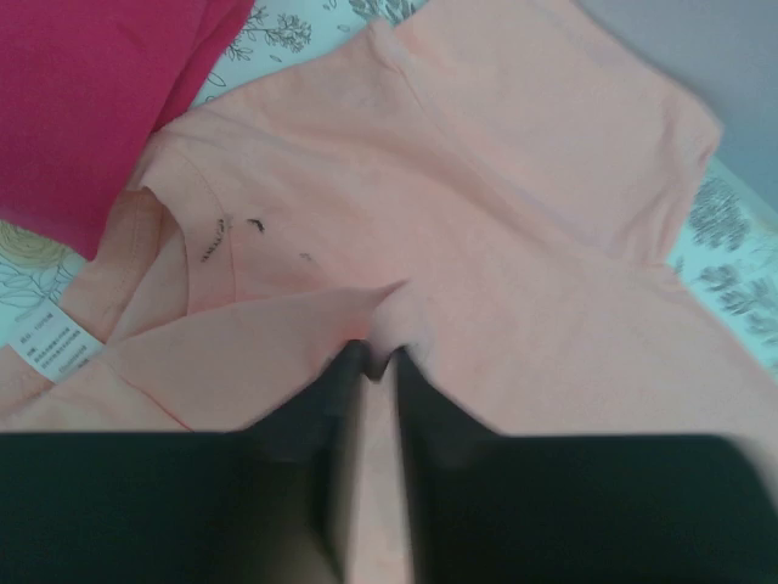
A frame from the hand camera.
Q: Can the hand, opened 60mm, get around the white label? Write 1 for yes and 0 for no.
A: 1
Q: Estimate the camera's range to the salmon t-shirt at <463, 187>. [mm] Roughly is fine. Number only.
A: 259
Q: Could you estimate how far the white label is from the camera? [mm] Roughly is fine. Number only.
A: 210
